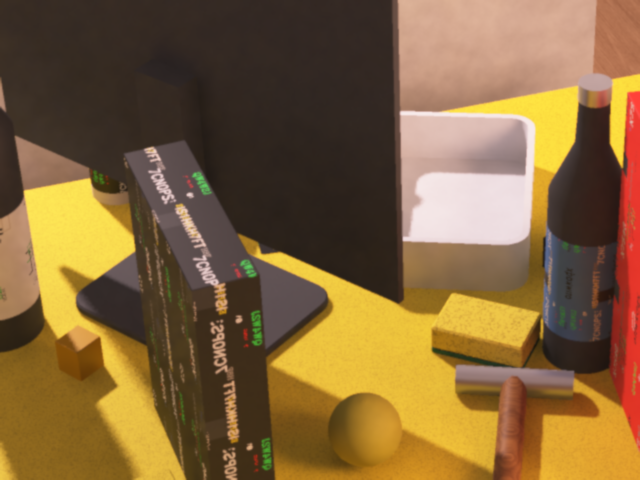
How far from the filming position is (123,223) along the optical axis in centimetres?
201.2

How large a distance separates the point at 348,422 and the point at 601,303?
0.270m

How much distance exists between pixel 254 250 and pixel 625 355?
1.459ft

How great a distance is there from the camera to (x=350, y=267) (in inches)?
67.21

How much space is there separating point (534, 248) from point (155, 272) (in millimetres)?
516

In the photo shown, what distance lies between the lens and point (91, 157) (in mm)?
1881

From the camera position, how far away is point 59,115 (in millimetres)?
1881

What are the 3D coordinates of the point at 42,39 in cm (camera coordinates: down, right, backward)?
(-19.7, -27.3, -183.5)

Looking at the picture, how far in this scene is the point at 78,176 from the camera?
2307mm

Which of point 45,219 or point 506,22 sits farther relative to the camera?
point 506,22

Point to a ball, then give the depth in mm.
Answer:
[365, 429], 1643 mm

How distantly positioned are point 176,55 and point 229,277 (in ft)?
1.118

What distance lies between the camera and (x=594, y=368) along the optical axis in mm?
1774

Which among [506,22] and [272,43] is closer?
[272,43]

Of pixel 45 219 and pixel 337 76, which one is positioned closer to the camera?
pixel 337 76

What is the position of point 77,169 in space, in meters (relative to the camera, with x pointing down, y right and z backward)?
(-0.087, -0.299, -2.301)

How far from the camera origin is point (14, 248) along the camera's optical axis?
178.4cm

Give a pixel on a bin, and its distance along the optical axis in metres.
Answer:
[466, 200], 2.015 metres

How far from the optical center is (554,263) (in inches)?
67.80
